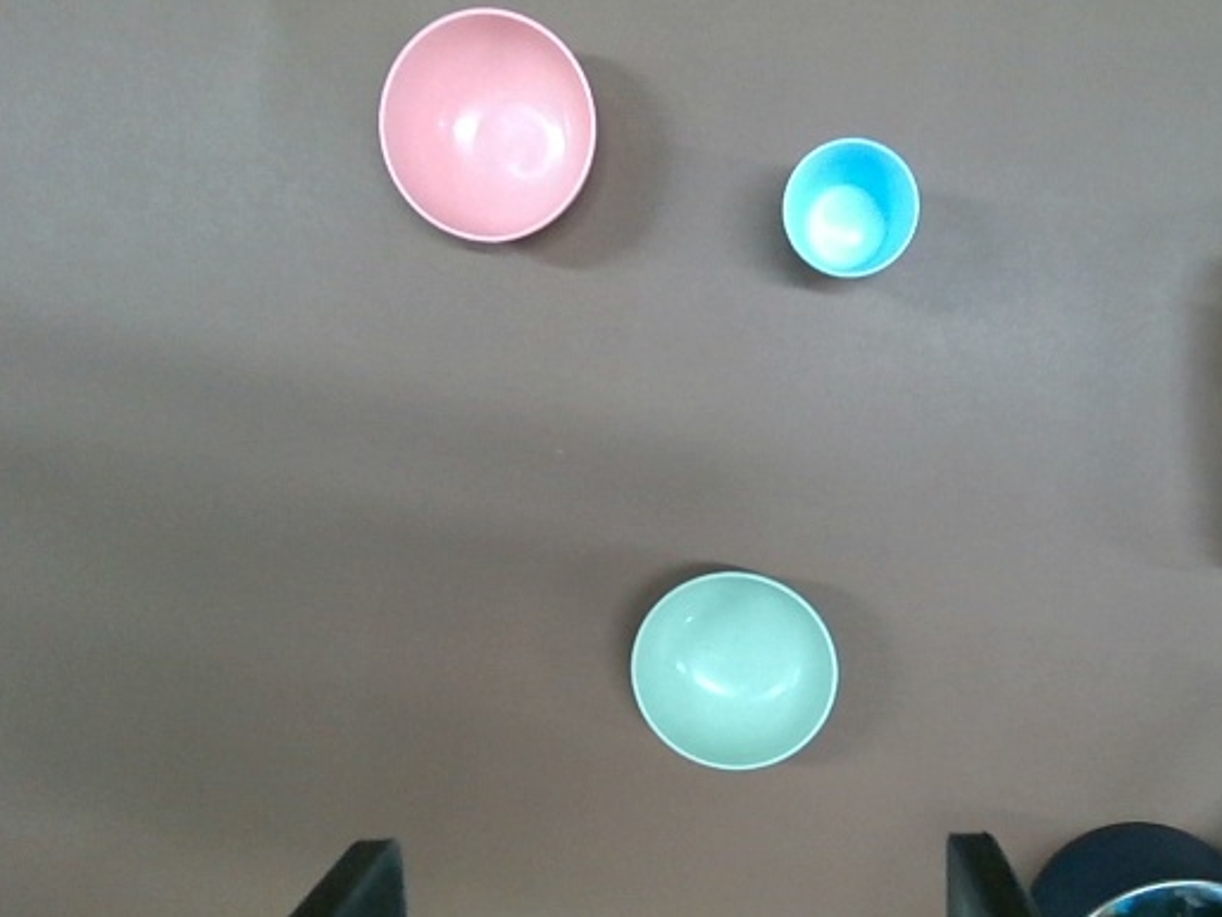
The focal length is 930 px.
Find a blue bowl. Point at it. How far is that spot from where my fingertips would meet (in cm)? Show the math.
Where the fingertips would meet: at (678, 846), depth ≈ 16.4 cm
Blue bowl: at (853, 196), depth ≈ 59.2 cm
Ahead = object depth - fingertip depth = 59.2 - 16.4 = 42.8 cm
Right of the fingertips ≈ 8.4 cm
Down from the fingertips ≈ -26.2 cm
Straight-line distance = √(ahead² + right² + down²) = √(42.8² + 8.4² + (-26.2)²) = 50.9 cm
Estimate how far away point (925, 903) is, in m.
0.674
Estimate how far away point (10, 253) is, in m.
0.644
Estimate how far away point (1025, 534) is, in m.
0.624
